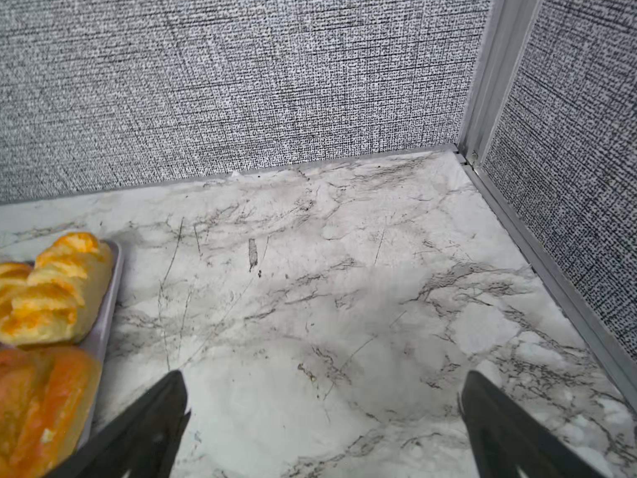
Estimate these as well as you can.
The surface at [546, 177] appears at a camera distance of 327mm.
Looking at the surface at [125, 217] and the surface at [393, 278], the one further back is the surface at [125, 217].
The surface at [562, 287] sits 306mm from the camera.
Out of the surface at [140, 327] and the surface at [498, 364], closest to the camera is the surface at [498, 364].
